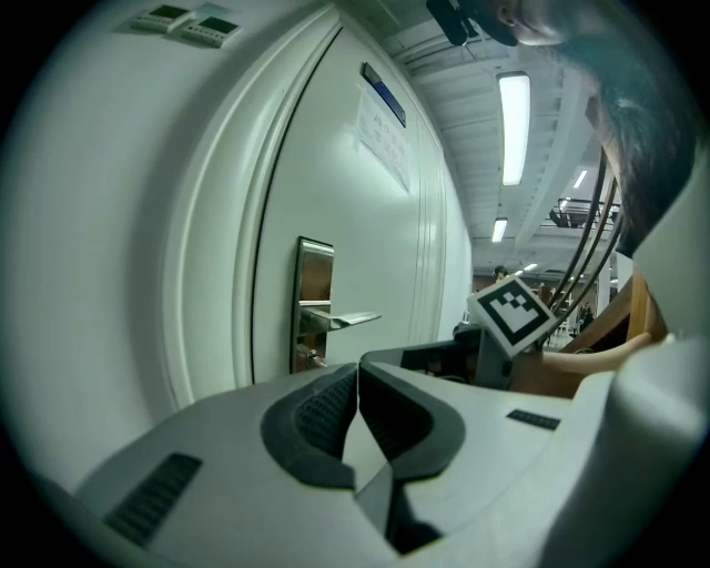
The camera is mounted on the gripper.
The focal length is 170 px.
Depth reading at the point at (x=345, y=135) (metres)? Digits only.
0.302
Which is more close to camera, the key near (x=316, y=358) or the point at (x=350, y=271)?
key near (x=316, y=358)
closer one? the point at (x=271, y=336) / the point at (x=503, y=209)
point at (x=271, y=336)
How far off is the point at (x=294, y=210) from whoever took this picture (metres)? Digits only.
0.241
Estimate the camera's range to the point at (x=241, y=279). Answer in metres. Digits only.
0.190
From the camera's point of view, is the point at (x=476, y=269) more than 9 meters away? Answer yes or no.
No
